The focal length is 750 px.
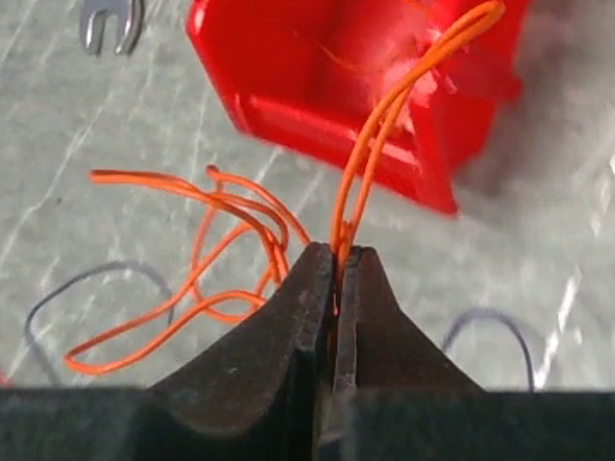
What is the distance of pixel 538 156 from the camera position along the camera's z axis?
0.977 feet

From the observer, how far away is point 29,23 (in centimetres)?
50.4

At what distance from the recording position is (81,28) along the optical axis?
1.519 ft

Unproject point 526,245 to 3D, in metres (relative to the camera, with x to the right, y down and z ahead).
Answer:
(0.091, 0.006, 0.302)

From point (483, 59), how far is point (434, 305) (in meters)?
0.12

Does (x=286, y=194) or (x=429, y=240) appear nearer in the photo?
(x=429, y=240)

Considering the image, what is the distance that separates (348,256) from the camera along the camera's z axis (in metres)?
0.14

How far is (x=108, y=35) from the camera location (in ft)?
1.50

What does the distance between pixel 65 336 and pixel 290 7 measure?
0.26 m

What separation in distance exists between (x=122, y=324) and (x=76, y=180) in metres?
0.10

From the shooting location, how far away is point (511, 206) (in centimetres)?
30.5

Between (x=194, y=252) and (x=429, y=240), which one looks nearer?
(x=429, y=240)

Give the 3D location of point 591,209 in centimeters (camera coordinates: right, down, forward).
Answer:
(11.2, -0.8, 28.5)

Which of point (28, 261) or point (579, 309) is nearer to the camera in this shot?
point (579, 309)

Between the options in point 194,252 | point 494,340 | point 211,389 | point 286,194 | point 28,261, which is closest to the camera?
point 211,389

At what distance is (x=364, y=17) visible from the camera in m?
0.34

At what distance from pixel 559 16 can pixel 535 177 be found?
6.7cm

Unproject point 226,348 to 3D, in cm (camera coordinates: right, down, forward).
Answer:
(-1.0, 1.4, 9.3)

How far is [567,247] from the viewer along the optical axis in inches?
11.48

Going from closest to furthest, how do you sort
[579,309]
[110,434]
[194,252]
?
[110,434] → [579,309] → [194,252]

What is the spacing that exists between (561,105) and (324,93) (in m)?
0.12

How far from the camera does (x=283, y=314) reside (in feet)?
0.34

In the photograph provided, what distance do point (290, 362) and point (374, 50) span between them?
274mm
